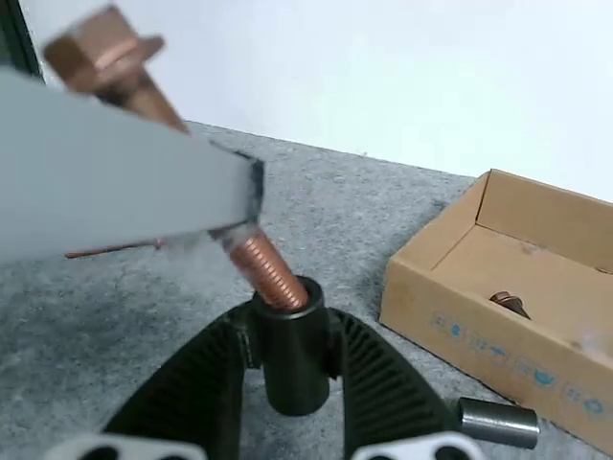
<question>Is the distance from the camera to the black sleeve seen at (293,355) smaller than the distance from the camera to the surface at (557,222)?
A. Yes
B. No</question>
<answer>A.</answer>
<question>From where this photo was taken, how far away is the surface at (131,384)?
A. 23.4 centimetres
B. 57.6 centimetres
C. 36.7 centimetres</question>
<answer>A.</answer>
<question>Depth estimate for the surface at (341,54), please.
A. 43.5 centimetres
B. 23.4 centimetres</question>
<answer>A.</answer>
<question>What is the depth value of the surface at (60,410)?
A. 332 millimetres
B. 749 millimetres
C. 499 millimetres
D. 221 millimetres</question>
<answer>D.</answer>
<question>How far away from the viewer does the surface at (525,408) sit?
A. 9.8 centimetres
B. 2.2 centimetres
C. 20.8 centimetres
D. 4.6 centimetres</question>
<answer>C.</answer>
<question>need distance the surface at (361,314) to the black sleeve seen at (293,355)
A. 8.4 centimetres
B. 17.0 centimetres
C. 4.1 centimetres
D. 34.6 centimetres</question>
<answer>B.</answer>
